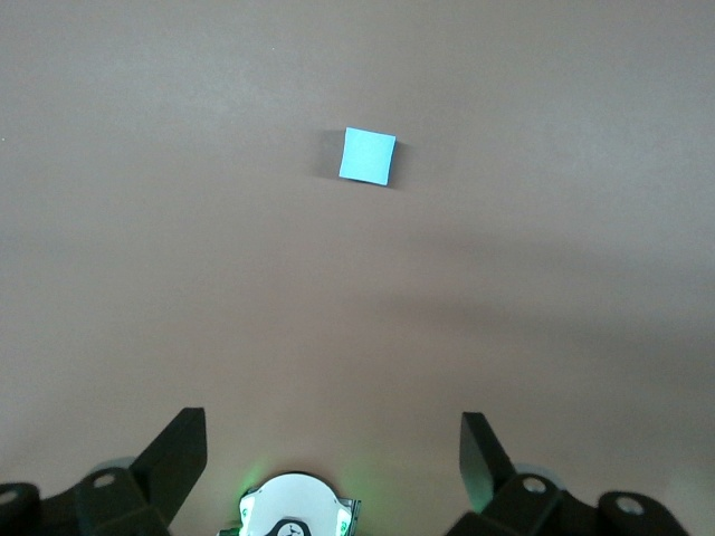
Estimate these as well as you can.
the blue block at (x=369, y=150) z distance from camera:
53 centimetres
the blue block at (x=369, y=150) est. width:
6 centimetres
